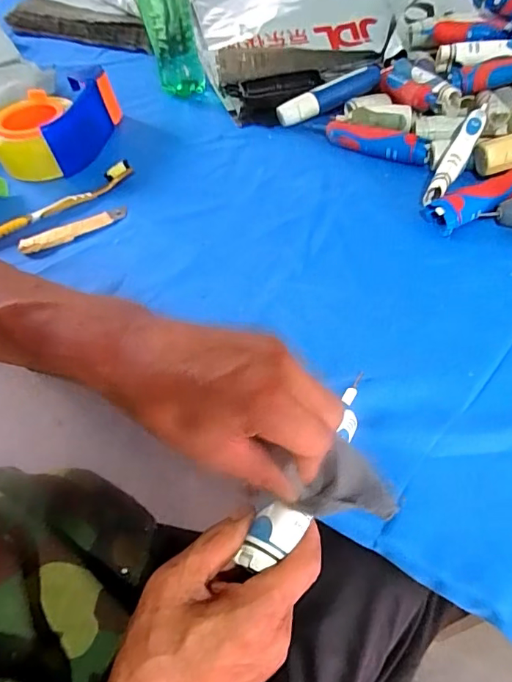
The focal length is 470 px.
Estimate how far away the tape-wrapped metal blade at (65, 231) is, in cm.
49.2
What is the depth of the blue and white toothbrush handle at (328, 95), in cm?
60.1
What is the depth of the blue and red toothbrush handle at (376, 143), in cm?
56.0
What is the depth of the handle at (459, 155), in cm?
50.3
